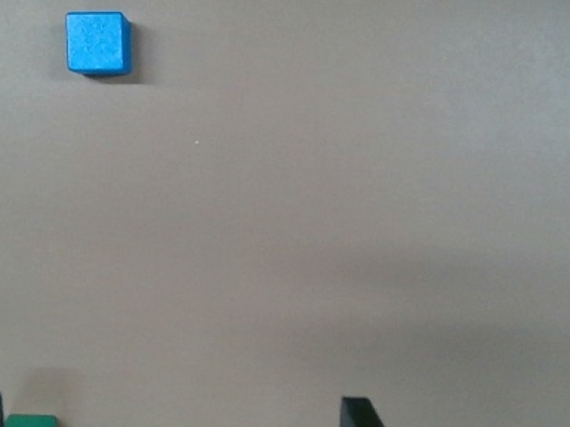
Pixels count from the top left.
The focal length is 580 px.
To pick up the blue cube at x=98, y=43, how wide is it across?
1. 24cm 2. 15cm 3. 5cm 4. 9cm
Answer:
3
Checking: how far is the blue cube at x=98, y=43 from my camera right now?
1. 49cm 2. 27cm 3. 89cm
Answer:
1
